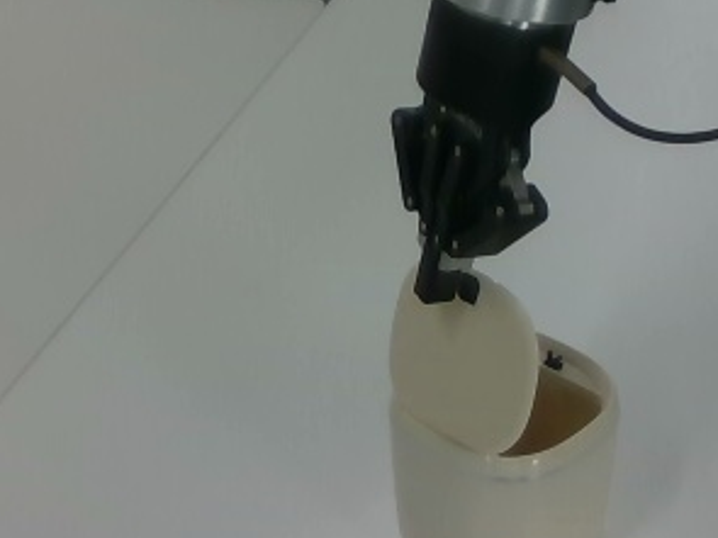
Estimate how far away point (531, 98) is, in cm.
74.9
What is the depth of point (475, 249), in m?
0.788
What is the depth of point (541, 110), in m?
0.758
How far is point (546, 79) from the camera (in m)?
0.747
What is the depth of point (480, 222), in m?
0.777
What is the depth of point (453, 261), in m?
0.823
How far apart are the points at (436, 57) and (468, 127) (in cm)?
4.6
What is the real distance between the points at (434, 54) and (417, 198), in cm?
10.4
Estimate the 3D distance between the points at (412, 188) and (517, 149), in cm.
8.6
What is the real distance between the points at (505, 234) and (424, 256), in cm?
6.7
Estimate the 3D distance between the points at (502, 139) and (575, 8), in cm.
7.6
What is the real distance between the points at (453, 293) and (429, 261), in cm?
2.4
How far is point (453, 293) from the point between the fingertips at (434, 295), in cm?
1.8
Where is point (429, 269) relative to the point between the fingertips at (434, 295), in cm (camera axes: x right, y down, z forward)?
-0.5, -1.4, -2.1
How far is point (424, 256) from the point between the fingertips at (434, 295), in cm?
2.9
